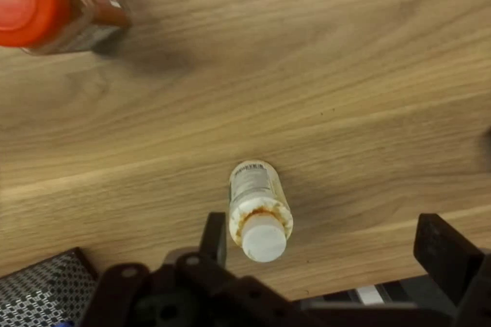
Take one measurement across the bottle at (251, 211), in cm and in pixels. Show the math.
Physical size ≈ 3.9 cm
Opposite edges: (229, 211), (290, 211)
Apparent size = 290 − 229 = 61 px
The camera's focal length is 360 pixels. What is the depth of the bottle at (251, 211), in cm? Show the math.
Depth = focal length × physical size ÷ apparent size = 360 × 3.9 ÷ 61 = 23.0 cm
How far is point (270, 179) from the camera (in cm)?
25.5
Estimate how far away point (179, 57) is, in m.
0.260
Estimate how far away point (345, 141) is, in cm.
29.1
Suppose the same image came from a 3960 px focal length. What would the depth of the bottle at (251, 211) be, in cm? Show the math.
Depth = focal length × physical size ÷ apparent size = 3960 × 3.9 ÷ 61 = 253.2 cm
